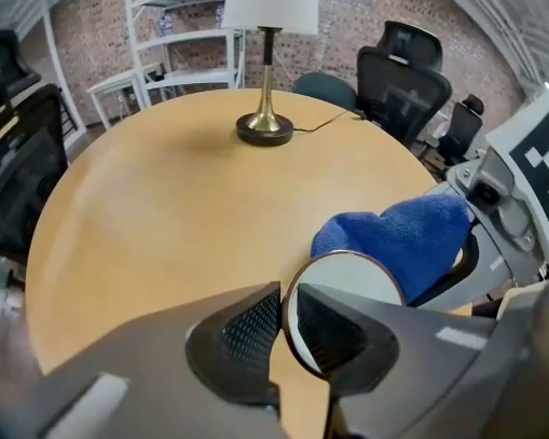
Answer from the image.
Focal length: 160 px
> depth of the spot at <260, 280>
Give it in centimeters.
Approximately 17.8 cm.
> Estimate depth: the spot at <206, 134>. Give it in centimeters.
I'd say 32.5 cm.
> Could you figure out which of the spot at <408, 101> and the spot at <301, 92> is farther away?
The spot at <301, 92> is more distant.
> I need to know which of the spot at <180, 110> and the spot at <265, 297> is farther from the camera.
That would be the spot at <180, 110>.
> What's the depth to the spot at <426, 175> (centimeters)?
About 32.5 cm.
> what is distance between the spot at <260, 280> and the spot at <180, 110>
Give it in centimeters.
Roughly 52.4 cm.
